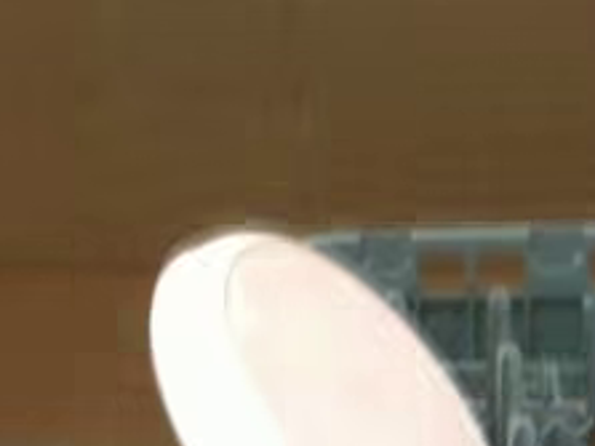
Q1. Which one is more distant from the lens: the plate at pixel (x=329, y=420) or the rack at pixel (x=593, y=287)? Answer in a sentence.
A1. The rack is further.

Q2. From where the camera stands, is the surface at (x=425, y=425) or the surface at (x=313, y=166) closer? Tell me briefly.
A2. Looks like the surface at (x=425, y=425).

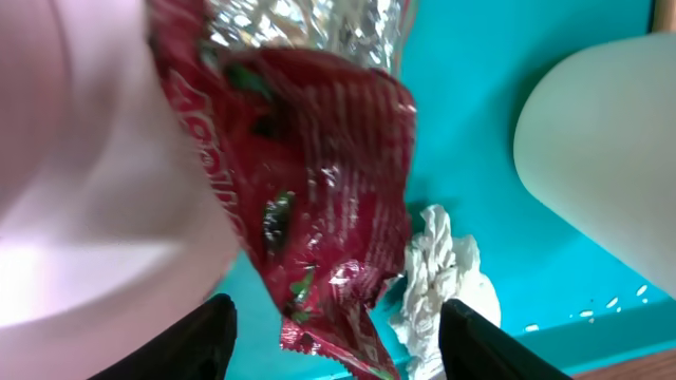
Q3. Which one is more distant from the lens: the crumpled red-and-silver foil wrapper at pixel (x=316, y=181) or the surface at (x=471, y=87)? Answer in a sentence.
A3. The surface at (x=471, y=87) is further.

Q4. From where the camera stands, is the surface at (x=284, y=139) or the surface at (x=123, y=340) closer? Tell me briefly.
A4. Looks like the surface at (x=284, y=139).

